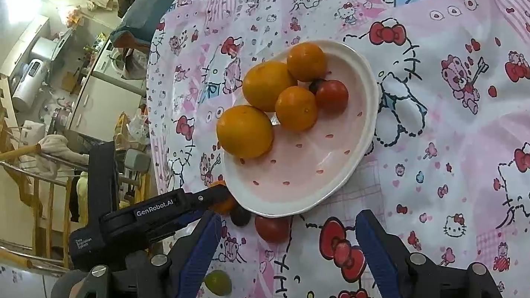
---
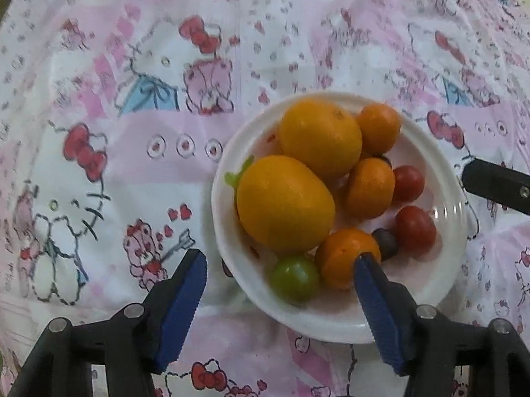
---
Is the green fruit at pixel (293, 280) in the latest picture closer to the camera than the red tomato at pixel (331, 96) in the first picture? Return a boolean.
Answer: true
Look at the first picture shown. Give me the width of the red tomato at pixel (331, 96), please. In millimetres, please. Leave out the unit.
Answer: 33
